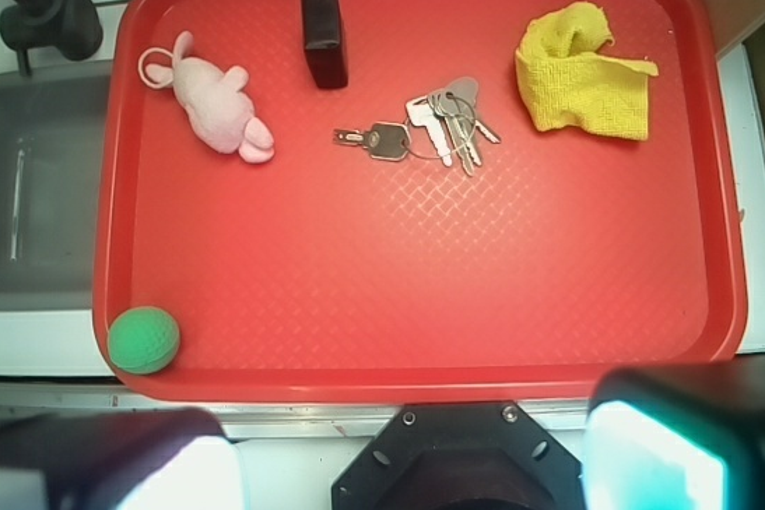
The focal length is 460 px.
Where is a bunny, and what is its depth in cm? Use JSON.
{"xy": [224, 120], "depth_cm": 26.8}
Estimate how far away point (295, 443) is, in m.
0.278
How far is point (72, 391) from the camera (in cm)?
28.3
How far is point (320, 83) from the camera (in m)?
0.295
